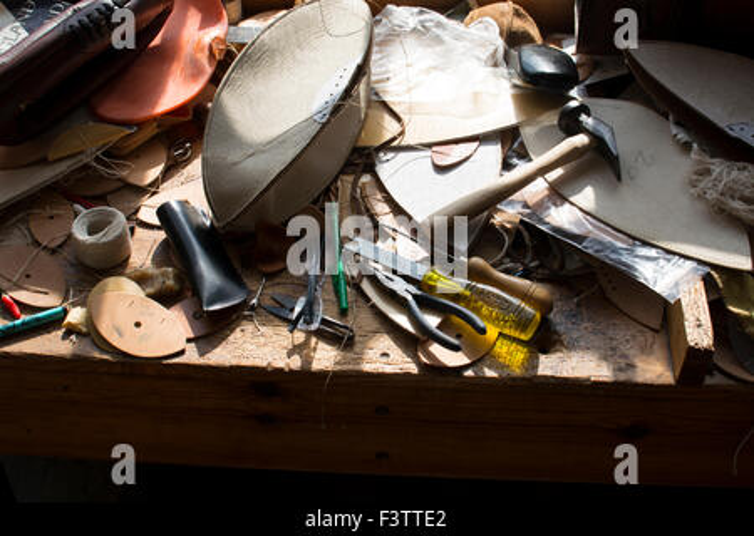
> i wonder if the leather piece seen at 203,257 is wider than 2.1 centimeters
yes
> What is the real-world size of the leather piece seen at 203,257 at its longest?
14 centimeters
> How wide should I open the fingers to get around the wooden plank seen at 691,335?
5 centimeters
